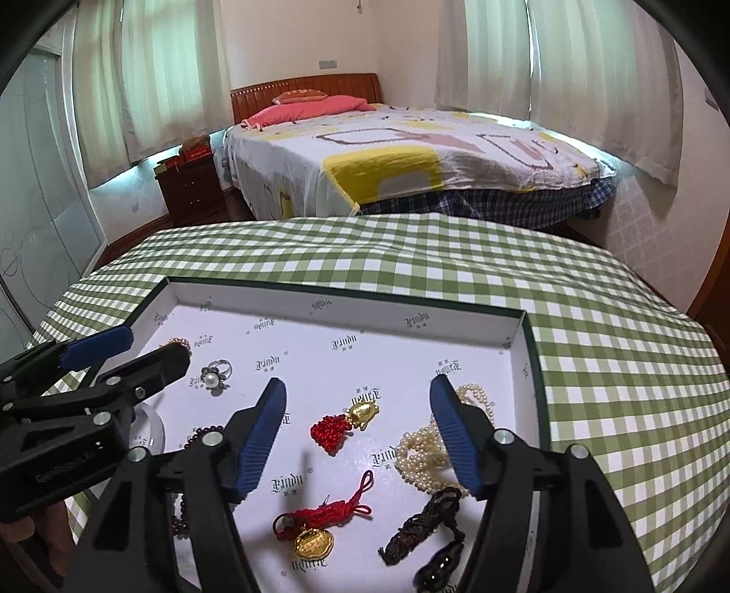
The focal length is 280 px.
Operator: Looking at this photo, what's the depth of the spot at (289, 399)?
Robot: 174 mm
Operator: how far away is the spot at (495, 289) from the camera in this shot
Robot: 227 mm
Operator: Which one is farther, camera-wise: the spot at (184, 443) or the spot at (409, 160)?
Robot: The spot at (409, 160)
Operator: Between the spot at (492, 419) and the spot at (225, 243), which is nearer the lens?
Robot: The spot at (492, 419)
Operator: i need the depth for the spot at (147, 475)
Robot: 51 mm
